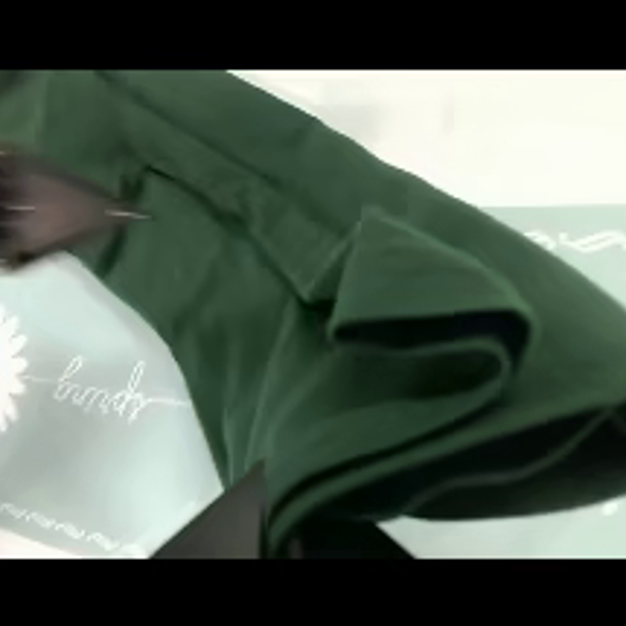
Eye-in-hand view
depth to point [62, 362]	52.8 centimetres
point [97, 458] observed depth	50.3 centimetres
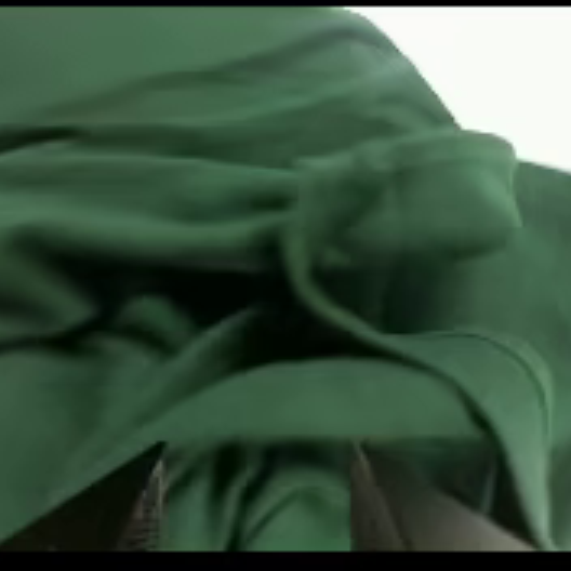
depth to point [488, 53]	32.9 centimetres
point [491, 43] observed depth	33.0 centimetres
